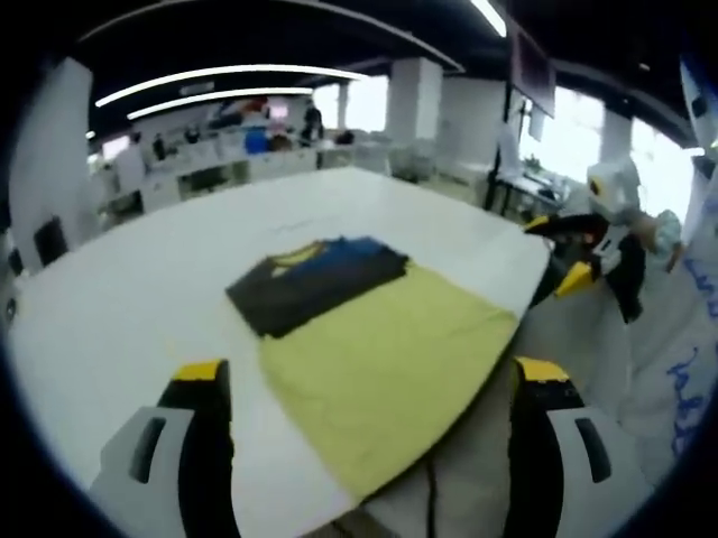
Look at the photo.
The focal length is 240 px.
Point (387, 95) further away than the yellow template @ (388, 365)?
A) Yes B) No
A
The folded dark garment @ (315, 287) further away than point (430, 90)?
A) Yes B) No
B
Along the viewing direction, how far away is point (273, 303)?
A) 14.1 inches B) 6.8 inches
A
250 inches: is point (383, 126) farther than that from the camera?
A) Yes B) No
B
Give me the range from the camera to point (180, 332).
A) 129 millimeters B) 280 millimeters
B
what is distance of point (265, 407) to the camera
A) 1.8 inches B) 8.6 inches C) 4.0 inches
B
